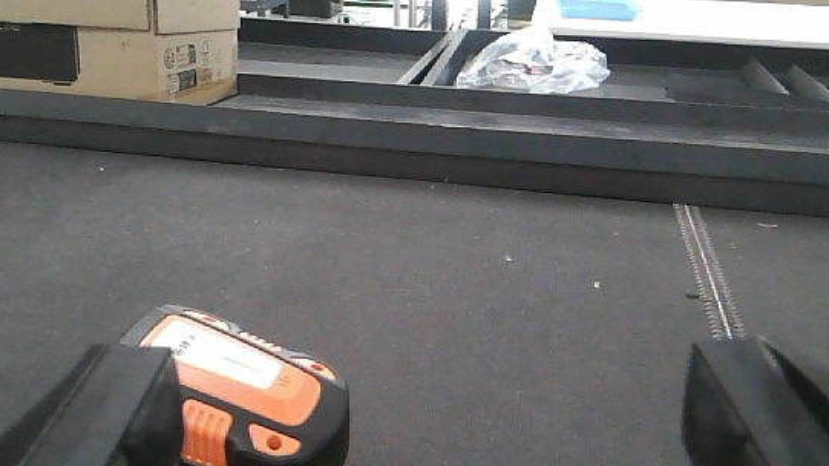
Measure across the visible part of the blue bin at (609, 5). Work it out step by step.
Real span ≈ 22.6 cm
Endpoints: (557, 3), (639, 7)
Span in the image = √((639 − 557)² + (7 − 3)²) = 82 px
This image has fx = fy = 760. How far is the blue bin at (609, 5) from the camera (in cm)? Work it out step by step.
Distance from the camera = focal length × real span ÷ span in the image = 760 × 22.6 ÷ 82 = 209.5 cm
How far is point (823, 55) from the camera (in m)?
1.74
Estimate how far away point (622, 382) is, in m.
0.60
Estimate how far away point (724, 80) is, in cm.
169.2
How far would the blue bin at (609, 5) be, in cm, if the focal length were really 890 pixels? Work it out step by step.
Distance from the camera = focal length × real span ÷ span in the image = 890 × 22.6 ÷ 82 = 245.3 cm
